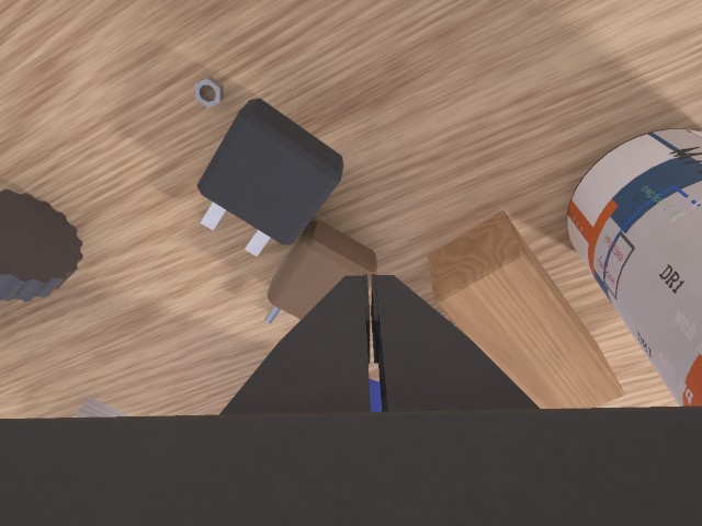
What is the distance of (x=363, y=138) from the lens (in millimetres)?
193

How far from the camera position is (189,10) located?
17.1 centimetres

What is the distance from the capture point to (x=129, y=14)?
173mm

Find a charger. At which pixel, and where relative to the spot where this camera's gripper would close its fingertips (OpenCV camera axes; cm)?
(269, 175), offset (-3.6, -4.2, 5.6)

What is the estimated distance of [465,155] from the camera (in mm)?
194

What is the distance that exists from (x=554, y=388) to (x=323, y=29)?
180 mm

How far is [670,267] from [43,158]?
243 mm

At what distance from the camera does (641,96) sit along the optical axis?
0.583 ft

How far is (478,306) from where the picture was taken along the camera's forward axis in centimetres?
19.0

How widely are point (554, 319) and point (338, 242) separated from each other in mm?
95

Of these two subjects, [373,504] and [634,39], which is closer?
[373,504]

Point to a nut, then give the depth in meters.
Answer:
(203, 96), 0.184 meters

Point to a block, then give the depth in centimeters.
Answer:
(520, 317), 19.2 centimeters

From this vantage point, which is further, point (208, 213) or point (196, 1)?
point (208, 213)

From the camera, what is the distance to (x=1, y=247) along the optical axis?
0.189 m

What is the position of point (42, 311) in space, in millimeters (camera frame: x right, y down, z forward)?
(-168, 27, 255)

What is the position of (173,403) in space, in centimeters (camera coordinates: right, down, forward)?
(-11.0, 8.7, 29.0)

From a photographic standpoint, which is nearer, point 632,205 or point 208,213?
point 632,205

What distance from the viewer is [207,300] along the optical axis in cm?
24.4

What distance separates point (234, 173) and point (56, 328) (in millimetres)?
162
